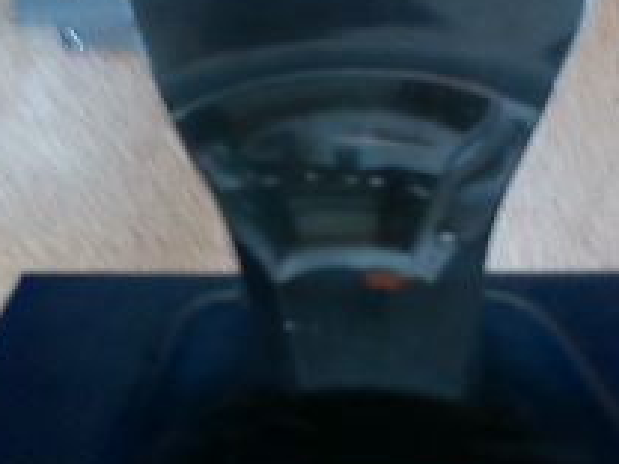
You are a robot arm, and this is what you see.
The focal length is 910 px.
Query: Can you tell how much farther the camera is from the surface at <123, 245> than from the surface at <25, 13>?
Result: 7.0 centimetres.
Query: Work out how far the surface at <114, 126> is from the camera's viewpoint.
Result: 27.3 centimetres.
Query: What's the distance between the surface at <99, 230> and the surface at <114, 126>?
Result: 3.2 centimetres.
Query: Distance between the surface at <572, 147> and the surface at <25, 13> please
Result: 16.1 centimetres.
